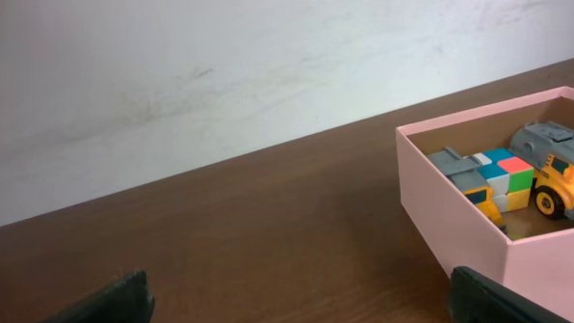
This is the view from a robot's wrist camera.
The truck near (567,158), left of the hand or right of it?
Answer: right
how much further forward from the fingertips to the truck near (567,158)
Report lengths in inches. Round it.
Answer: approx. 8 in
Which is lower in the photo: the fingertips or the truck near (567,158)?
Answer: the fingertips
